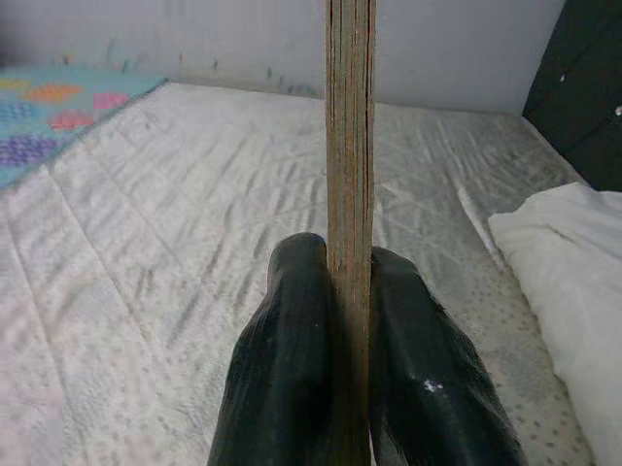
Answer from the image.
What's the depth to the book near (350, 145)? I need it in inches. 3.1
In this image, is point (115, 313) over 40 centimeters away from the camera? yes
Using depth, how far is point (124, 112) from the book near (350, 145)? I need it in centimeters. 122.9
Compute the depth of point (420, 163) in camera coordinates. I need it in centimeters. 98.5
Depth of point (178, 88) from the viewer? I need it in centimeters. 131.8
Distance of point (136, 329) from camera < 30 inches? yes
